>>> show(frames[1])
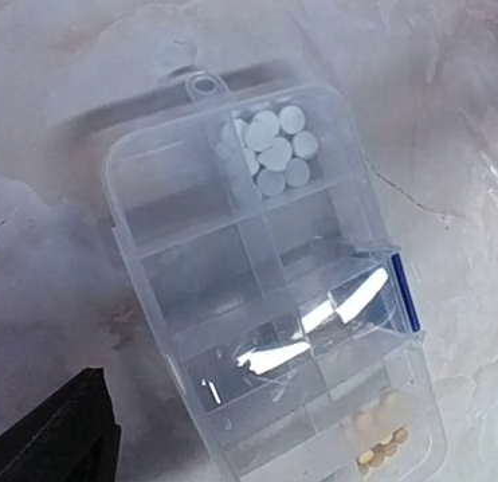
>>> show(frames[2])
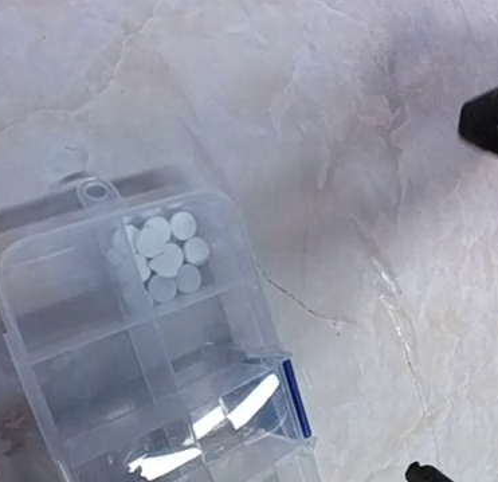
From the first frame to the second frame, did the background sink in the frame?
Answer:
Yes
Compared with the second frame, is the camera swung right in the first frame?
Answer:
No
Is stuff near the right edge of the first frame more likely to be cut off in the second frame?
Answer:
No
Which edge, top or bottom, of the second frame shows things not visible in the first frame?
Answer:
Top
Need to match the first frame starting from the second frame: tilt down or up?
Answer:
Down
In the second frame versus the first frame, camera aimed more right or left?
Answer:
Right
